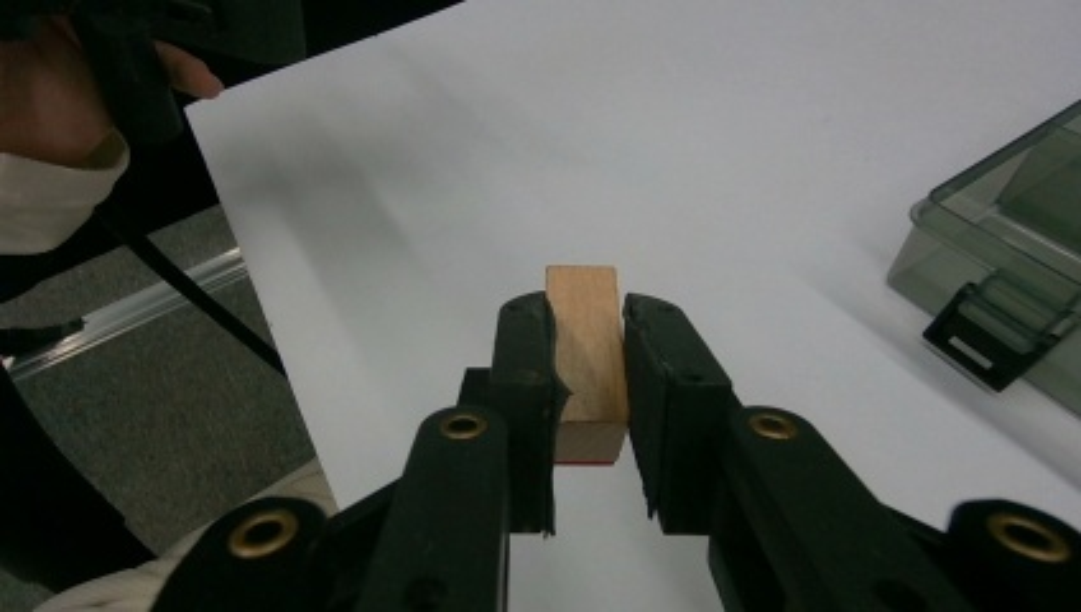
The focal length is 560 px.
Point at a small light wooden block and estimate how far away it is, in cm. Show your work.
Position in the image: (582, 289)
Endpoints: (582, 267), (594, 463)
Size in the image = √((594 − 582)² + (463 − 267)²) = 196 px
True size ≈ 3.4 cm
Depth = focal length × true size ÷ size in the image = 560 × 3.4 ÷ 196 = 9.7 cm
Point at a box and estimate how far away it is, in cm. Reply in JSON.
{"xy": [985, 269], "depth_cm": 16.2}
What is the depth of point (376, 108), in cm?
31.6
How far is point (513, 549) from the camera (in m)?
0.160
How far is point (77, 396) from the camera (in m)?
1.135
